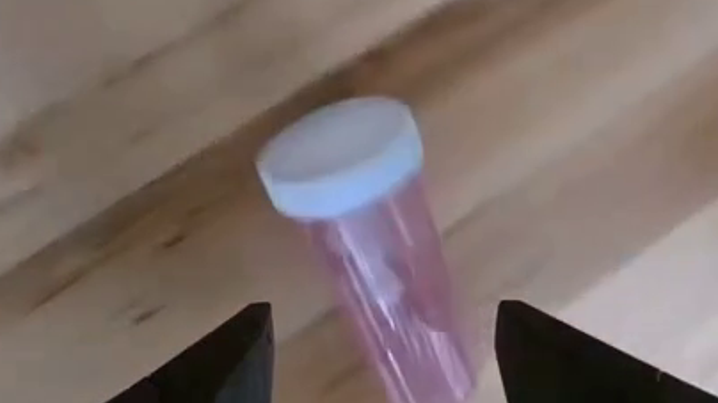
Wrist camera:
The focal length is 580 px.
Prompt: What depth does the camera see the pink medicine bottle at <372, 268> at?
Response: around 115 mm

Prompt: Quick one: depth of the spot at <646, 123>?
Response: around 144 mm

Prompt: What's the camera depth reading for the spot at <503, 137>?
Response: around 128 mm

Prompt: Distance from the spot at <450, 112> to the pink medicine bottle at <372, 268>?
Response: around 36 mm

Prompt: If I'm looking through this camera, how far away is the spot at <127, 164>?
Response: around 97 mm

